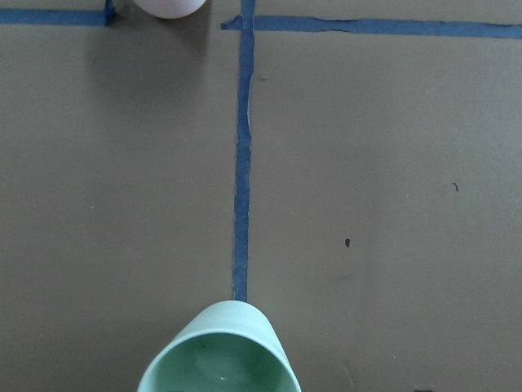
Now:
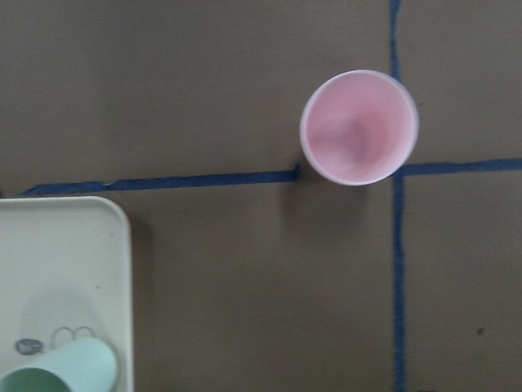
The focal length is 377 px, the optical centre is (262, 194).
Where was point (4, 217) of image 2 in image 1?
out of view
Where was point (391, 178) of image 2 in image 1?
[239, 32]
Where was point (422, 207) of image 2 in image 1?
[277, 73]
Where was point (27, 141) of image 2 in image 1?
out of view
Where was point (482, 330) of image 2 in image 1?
[349, 240]
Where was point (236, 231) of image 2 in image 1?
[22, 91]
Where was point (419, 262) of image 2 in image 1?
[271, 145]
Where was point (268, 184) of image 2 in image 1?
[71, 28]
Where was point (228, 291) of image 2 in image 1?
[6, 175]
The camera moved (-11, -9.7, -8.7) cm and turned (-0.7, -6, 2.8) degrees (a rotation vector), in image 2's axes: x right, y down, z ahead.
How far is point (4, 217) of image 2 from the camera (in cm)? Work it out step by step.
In image 1: out of view, so can't triangulate
Depth ≈ 35.5 cm
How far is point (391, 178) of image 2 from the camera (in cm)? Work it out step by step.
In image 1: (239, 32)
Lens distortion: small
Without the rotation = (239, 32) rotated by (0.7, 6, -2.8) degrees = (270, 27)
Parallax in y = 27 − 178 = -151 px
Pixels from centre = 27 − 194 = -167 px
Depth = (focal length × move down − pixels from centre × move ahead) / parallax = (377 × (-9.7) − (-167) × (-8.7)) / (-151) = (-3656.9 − 1452.9) / (-151) = -5109.8 / (-151) = 33.8 cm
